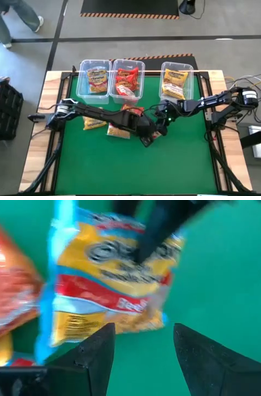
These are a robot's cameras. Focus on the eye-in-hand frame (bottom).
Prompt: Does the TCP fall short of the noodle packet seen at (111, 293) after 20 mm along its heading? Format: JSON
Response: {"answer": true}

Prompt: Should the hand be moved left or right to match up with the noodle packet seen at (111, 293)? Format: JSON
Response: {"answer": "left"}

